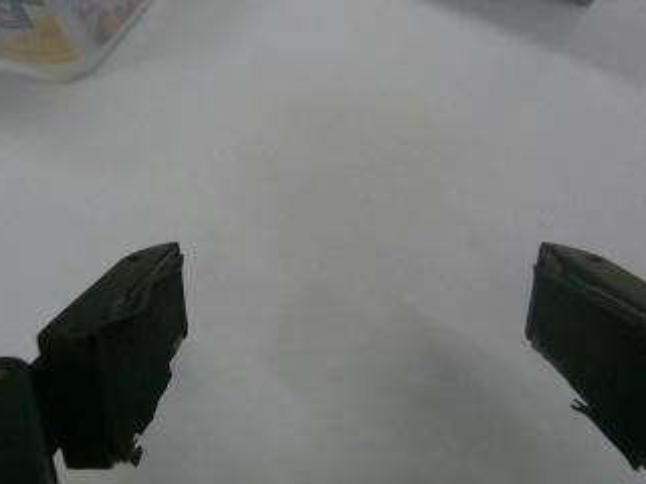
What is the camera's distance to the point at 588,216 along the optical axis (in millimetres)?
153

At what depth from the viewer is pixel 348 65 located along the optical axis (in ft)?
0.603

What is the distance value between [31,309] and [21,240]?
0.026 metres

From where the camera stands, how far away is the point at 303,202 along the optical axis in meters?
0.155

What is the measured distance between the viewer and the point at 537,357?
13.2 centimetres

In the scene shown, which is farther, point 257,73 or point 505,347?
point 257,73

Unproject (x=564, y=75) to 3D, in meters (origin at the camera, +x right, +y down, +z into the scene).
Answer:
(0.100, -0.069, 0.181)

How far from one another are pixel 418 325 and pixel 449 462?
39mm

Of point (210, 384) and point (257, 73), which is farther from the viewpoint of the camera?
point (257, 73)

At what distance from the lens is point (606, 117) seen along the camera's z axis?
17.2 cm

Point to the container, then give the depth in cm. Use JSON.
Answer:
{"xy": [21, 31], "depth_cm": 16.4}

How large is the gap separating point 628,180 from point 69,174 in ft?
0.669

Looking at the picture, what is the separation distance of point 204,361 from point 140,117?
0.330 ft

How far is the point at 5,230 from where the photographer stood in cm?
14.9

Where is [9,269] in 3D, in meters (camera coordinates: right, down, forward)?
(-0.104, 0.009, 0.143)

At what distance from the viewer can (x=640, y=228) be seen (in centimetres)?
15.1

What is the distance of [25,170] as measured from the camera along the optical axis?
0.525 feet
